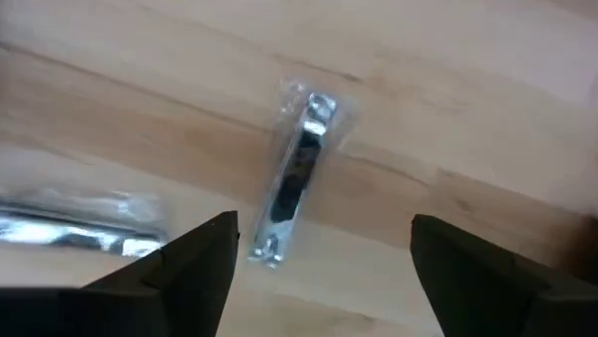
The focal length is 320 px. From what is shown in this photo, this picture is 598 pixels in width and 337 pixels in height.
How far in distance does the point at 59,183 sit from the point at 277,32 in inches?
4.56

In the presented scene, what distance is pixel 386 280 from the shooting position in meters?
0.159

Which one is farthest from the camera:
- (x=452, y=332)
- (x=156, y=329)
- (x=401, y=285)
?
(x=401, y=285)

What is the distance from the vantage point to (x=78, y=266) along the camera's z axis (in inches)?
6.07

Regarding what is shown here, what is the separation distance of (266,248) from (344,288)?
4.5 centimetres

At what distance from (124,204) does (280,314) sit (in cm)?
9.3

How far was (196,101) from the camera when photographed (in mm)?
130

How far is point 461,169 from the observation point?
5.53 inches

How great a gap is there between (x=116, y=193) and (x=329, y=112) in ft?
0.330

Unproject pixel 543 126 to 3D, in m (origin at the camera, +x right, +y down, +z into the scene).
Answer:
(0.101, -0.017, 0.135)

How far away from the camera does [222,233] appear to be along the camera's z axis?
8.8cm

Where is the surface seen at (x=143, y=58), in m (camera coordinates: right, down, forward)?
(-0.061, -0.043, 0.124)

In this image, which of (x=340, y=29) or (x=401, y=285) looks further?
(x=401, y=285)

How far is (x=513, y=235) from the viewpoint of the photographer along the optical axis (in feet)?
0.496

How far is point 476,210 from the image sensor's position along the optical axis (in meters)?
0.147

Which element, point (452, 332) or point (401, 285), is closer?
point (452, 332)

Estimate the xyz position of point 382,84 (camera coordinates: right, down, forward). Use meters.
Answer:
(0.033, -0.033, 0.129)

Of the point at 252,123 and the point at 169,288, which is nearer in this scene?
the point at 169,288

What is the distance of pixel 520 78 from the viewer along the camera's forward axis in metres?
0.128

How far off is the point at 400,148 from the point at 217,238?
87 mm

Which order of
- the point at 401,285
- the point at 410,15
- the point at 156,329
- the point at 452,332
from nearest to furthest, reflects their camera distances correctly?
the point at 156,329
the point at 452,332
the point at 410,15
the point at 401,285

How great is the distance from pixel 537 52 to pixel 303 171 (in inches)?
4.03

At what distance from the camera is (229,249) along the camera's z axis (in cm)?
9.4
